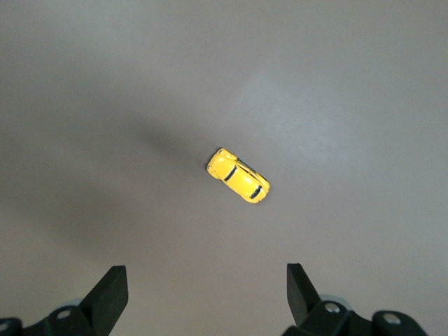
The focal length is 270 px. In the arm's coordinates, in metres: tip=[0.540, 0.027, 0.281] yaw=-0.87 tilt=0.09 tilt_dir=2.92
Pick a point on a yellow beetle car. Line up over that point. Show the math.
Yellow beetle car: pixel (225, 166)
Where the gripper would land: (228, 180)
Offset right in the picture ≈ -0.005 m
Offset up in the picture ≈ 0.022 m
Picture right, in the arm's axes = (cos(yaw), sin(yaw)) = (cos(-0.87), sin(-0.87)) = (0.645, -0.764)
Picture up, in the arm's axes = (-sin(yaw), cos(yaw)) = (0.764, 0.645)
Move = offset right × picture right + offset up × picture up = -0.005 × (0.645, -0.764) + 0.022 × (0.764, 0.645) = (0.014, 0.018) m
Goal = tip + move = (0.540, 0.027) + (0.014, 0.018) = (0.554, 0.045) m
Distance to move = √(0.014² + 0.018²) = 0.023 m
Lined up already (within 0.02 m)? 0.023 ≥ 0.02, so no
